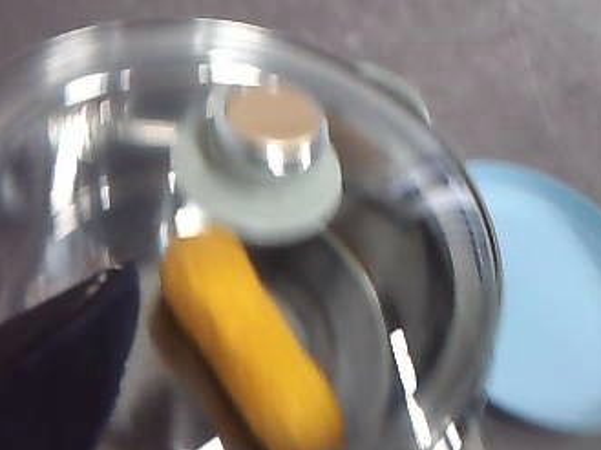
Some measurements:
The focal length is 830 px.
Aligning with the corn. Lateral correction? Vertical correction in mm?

left by 91, then down by 137

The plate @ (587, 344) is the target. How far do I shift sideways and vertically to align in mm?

right by 109, then down by 258

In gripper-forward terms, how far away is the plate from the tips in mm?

341

